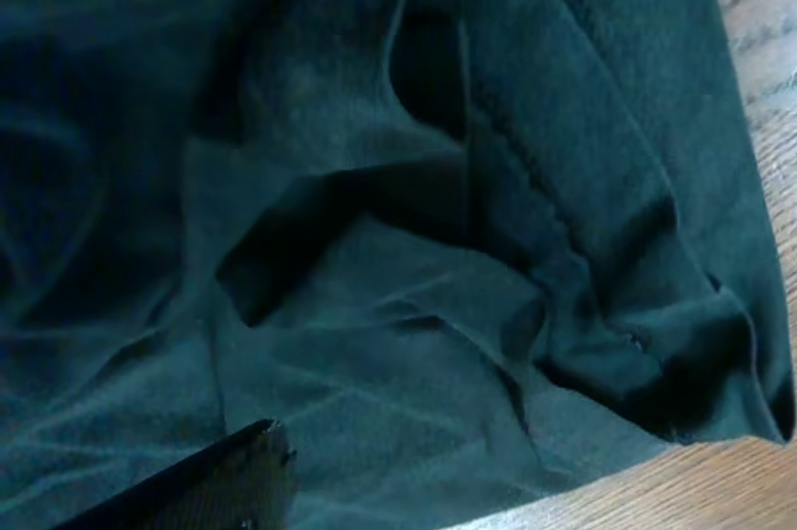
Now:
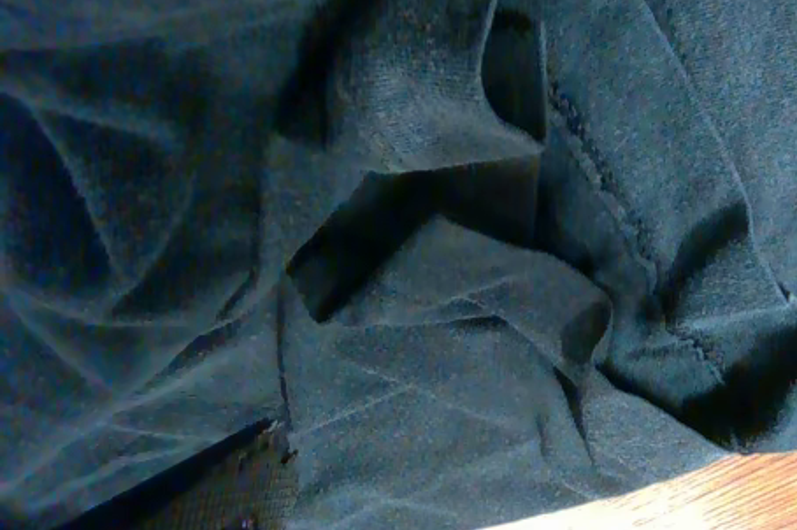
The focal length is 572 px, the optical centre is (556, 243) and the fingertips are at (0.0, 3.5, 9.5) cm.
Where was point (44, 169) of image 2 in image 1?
out of view
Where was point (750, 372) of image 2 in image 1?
[688, 364]
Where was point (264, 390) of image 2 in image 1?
[199, 399]
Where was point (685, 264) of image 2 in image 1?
[618, 259]
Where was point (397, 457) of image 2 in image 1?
[342, 463]
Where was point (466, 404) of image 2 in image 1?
[408, 406]
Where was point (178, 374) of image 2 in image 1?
[105, 386]
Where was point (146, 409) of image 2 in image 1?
[72, 424]
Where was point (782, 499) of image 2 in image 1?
[729, 488]
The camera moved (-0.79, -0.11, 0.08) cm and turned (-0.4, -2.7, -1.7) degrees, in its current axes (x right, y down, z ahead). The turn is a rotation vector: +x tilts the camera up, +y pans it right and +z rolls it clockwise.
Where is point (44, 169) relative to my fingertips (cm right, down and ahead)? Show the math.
Same point in image 1: out of view, so can't triangulate
Depth ≈ 9.4 cm
Right of the camera = (x - centre x) * depth / focal length = (44 - 556) * 9.4 / 572 = -8.4 cm
Down from the camera = (y - centre y) * depth / focal length = (169 - 243) * 9.4 / 572 = -1.2 cm
Offset = (right, down, depth) - fingertips = (-8.4, -1.2, 9.4) - (0.0, 3.5, 9.5) = (-8.4, -4.7, -0.1) cm
If I closed now, would that point be between the fingertips? no
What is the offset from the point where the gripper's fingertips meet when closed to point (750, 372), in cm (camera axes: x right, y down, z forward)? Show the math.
Same point in image 1: (688, 364)
Lens distortion: small
Without the rotation = (688, 364) rotated by (0.4, 2.7, 1.7) degrees = (713, 366)
Disparity in x = 713 - 750 = -37 px
Pixels from centre = 713 - 556 = 157 px
Depth = (focal length * move right - pixels from centre * move ahead) / disparity = (572 * (-0.79) - 157 * 0.08) / (-37) = (-451.88 - 12.56) / (-37) = -464.44 / (-37) = 12.6 cm
Right of the camera = (x - centre x) * depth / focal length = (750 - 556) * 12.6 / 572 = 4.3 cm
Down from the camera = (y - centre y) * depth / focal length = (372 - 243) * 12.6 / 572 = 2.8 cm
Offset = (right, down, depth) - fingertips = (4.3, 2.8, 12.6) - (0.0, 3.5, 9.5) = (4.3, -0.7, 3.1) cm
If I closed now, would that point be between the fingertips? no
